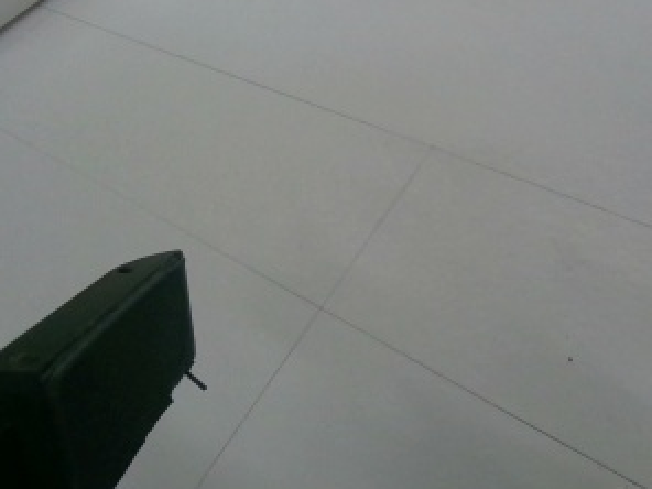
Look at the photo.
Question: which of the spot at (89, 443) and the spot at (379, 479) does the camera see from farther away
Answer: The spot at (379, 479).

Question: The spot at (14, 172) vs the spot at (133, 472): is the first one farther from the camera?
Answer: Yes.

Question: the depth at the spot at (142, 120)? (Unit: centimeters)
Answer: About 28.1 centimetres.

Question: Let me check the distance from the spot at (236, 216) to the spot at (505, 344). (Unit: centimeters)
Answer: About 13.3 centimetres.

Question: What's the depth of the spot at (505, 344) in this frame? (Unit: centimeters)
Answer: About 17.1 centimetres.

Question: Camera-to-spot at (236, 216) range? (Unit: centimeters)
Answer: About 23.1 centimetres.

